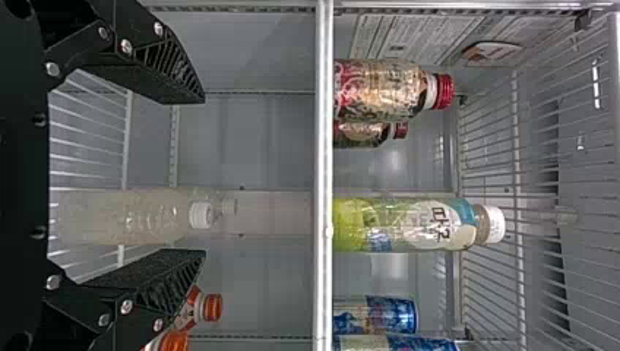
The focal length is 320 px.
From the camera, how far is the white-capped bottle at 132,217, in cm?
33.4 centimeters
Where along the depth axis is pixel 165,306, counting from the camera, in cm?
13.8 centimeters
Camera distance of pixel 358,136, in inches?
18.4 inches
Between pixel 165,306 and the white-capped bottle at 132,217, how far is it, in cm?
23.5 centimeters
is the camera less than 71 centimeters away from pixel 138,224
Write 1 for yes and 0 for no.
1
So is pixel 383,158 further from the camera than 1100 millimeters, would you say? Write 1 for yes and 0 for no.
0
